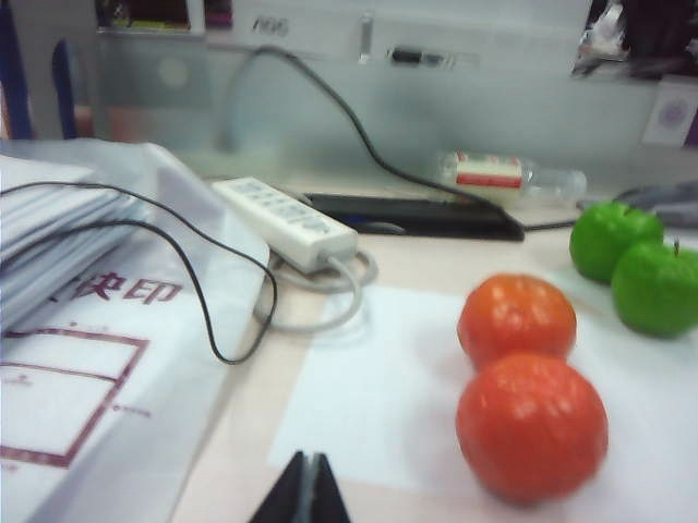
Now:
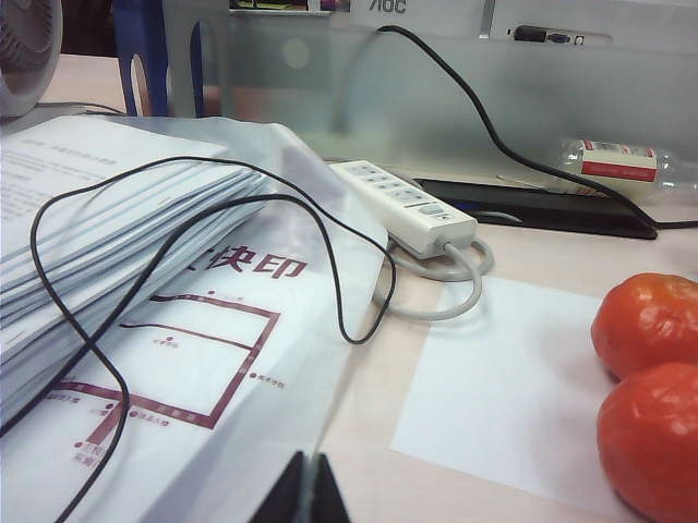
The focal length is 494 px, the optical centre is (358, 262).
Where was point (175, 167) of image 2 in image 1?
[32, 193]
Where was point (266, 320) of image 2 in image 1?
[134, 349]
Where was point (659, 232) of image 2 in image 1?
[526, 234]
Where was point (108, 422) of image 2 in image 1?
out of view
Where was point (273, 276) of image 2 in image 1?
[144, 302]
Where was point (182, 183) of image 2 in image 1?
[40, 210]
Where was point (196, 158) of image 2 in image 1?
[57, 183]
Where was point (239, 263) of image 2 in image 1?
[107, 290]
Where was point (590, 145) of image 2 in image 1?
[463, 157]
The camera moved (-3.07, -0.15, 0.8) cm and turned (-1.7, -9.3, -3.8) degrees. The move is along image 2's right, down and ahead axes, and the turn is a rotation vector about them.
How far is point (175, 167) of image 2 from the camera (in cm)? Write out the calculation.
In image 1: (32, 193)
Lens distortion: small
With the camera's turn undone = (32, 193) rotated by (1.7, 9.3, 3.8) degrees = (141, 167)
Parallax in x = 141 - 175 = -34 px
Pixels from centre = 141 - 358 = -217 px
Depth = (focal length × move right - pixels from centre × move ahead) / parallax = (494 × (-3.07) - (-217) × 0.8) / (-34) = (-1516.58 - (-173.6)) / (-34) = -1342.98 / (-34) = 39.5 cm
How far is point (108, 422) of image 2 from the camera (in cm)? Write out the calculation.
In image 1: out of view, so can't triangulate
Estimated depth ≈ 24.9 cm
